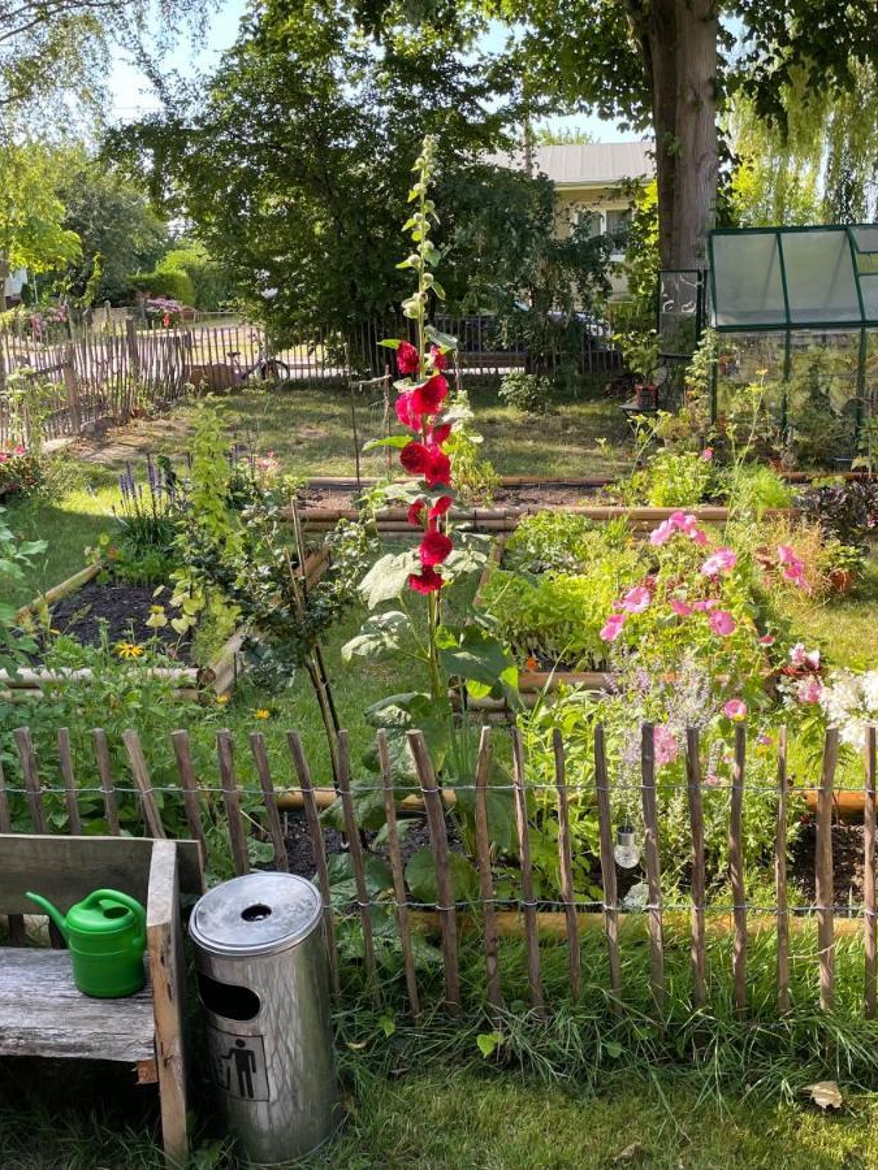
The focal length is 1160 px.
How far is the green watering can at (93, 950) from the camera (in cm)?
253.3
